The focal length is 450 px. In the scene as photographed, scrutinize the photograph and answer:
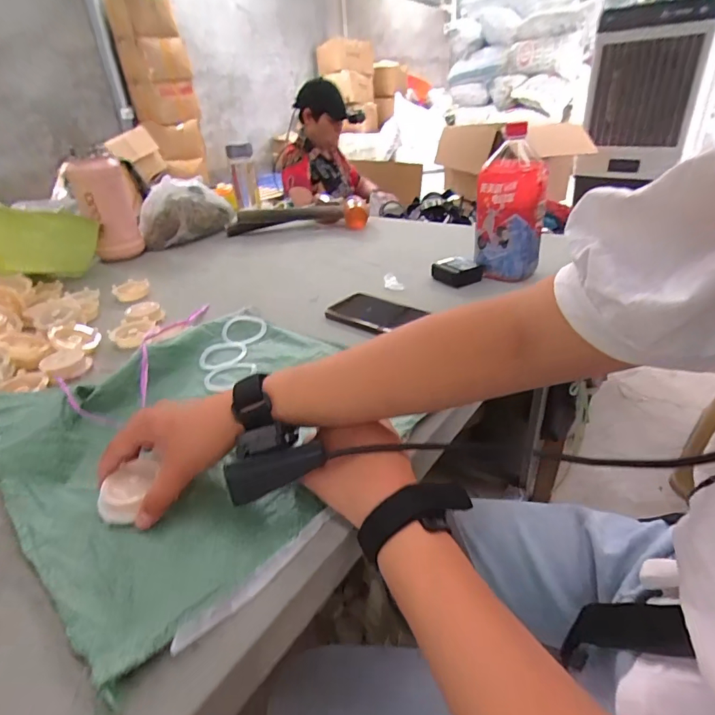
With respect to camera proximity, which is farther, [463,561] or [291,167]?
[291,167]

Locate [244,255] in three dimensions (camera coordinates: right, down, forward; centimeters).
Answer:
(-22.4, -20.1, 89.7)

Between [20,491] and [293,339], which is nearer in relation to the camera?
[20,491]

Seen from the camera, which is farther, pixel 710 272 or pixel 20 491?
pixel 20 491

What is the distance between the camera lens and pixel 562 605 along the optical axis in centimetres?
40.3

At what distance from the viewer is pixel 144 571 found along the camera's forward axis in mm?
305

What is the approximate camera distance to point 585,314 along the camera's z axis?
26.9cm

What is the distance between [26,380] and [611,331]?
583 mm

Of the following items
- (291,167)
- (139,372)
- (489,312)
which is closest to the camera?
(489,312)

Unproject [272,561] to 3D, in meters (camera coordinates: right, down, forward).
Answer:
(-0.058, 0.138, 0.307)

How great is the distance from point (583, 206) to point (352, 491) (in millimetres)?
243

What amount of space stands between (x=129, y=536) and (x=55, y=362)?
0.30 meters

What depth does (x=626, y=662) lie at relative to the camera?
0.962 ft

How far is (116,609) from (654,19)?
2.40 meters

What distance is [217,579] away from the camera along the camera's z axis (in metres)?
0.29

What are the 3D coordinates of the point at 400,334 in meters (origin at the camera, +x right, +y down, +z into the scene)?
(0.031, -0.017, 0.334)

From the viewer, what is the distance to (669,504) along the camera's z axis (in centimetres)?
111.7

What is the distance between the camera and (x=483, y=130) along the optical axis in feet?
7.72

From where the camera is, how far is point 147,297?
73.9 centimetres

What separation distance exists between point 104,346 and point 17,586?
1.154 feet

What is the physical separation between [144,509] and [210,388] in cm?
18.3

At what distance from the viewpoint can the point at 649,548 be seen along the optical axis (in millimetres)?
393

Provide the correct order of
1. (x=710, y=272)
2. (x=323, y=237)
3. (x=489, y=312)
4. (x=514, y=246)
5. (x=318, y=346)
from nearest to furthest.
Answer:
(x=710, y=272) → (x=489, y=312) → (x=318, y=346) → (x=514, y=246) → (x=323, y=237)
